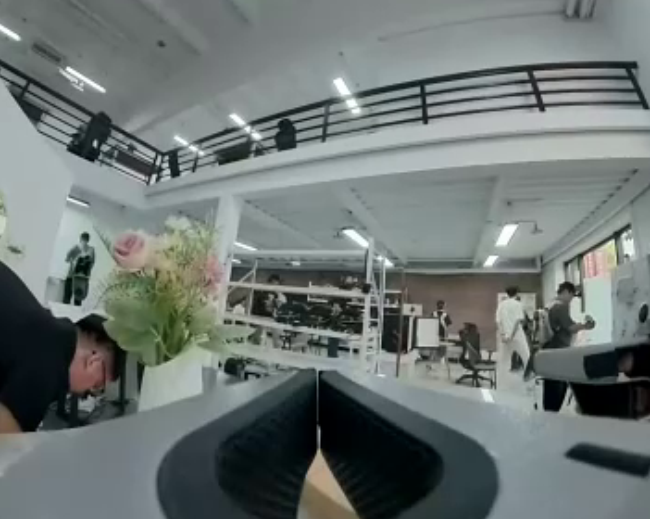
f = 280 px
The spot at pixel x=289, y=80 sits 16.6 feet from the camera.
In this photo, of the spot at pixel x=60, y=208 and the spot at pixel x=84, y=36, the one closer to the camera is the spot at pixel x=60, y=208.
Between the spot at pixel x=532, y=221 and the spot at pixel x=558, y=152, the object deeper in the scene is the spot at pixel x=532, y=221.
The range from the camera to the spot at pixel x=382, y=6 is 10.7 feet.
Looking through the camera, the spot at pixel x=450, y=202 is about 12.7 feet away.
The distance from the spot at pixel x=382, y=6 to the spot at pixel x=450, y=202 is 10.5 feet.
